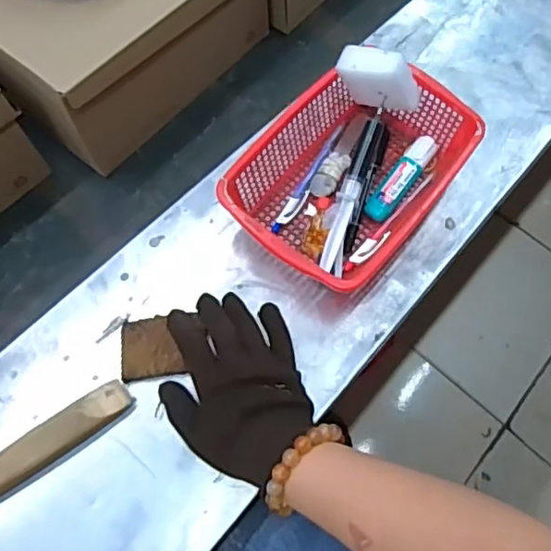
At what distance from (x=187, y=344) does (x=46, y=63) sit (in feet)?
0.847

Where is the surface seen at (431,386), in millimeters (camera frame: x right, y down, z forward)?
(328, 226, 1259)

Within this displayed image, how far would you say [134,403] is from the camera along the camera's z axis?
511mm

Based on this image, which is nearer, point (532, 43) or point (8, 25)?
point (8, 25)

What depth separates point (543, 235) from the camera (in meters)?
1.382

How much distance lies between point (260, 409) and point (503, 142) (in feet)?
1.194

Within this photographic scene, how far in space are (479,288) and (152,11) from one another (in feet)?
3.361

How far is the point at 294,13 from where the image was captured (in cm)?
64.0

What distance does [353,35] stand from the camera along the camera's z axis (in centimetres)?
65.9

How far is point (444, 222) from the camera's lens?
1.835ft

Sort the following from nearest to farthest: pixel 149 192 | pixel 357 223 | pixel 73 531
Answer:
pixel 73 531 < pixel 357 223 < pixel 149 192

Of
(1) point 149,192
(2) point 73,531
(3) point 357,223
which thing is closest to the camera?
(2) point 73,531

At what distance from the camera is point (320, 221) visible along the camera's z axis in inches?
21.67

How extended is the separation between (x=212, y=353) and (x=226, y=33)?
0.334 m

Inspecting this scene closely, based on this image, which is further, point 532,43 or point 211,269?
point 532,43

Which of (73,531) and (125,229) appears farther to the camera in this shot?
(125,229)

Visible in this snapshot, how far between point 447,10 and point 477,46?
60 mm

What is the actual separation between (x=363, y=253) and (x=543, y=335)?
93.4cm

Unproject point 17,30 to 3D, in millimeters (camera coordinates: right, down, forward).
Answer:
(-219, -212, 522)

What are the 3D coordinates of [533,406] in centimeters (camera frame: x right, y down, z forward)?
(54.3, 26.9, 124.6)

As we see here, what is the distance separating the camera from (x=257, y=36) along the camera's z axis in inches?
25.73

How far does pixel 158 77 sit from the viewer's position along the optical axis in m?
0.575

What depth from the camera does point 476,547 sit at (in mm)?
345
